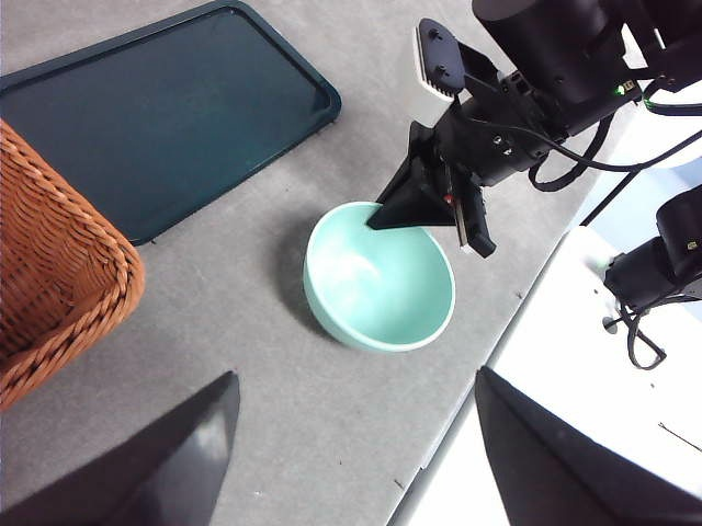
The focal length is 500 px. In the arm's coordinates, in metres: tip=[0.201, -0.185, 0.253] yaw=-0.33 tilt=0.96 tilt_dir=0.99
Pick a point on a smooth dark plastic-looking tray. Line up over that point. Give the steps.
Smooth dark plastic-looking tray: at (154, 121)
Going straight down, the gripper lands at: (238, 503)
Error right in the picture ~ -0.103 m
Error up in the picture ~ 0.274 m
Picture right, in the arm's axes = (cos(yaw), sin(yaw)) = (cos(-0.33), sin(-0.33)) = (0.946, -0.324)
Picture up, in the arm's axes = (-sin(yaw), cos(yaw)) = (0.324, 0.946)
Move = error right * picture right + error up * picture up = -0.103 * (0.946, -0.324) + 0.274 * (0.324, 0.946) = (-0.009, 0.293) m
New position = tip + move = (0.201, -0.185) + (-0.009, 0.293) = (0.192, 0.108) m
Distance to move = sqrt((-0.009)**2 + 0.293**2) = 0.293 m
Lined up already (within 0.02 m)? 0.293 >= 0.02, so no
